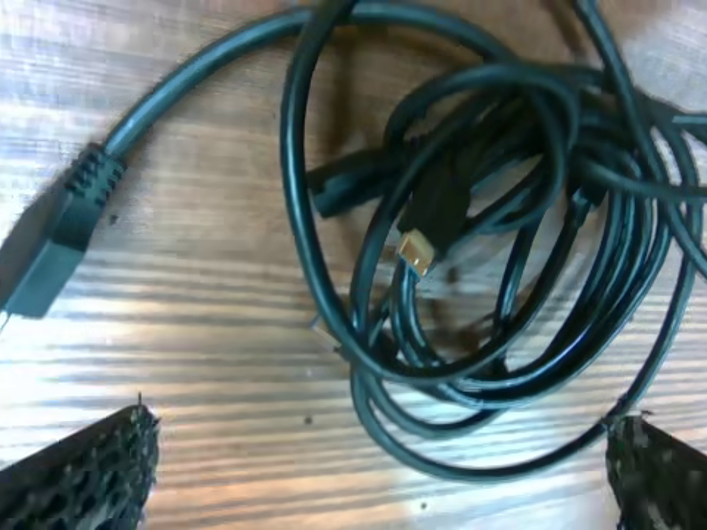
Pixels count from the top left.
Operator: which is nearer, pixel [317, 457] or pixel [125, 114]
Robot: Pixel [125, 114]
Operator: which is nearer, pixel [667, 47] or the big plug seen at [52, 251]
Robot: The big plug seen at [52, 251]
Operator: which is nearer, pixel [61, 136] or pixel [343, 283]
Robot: Pixel [61, 136]
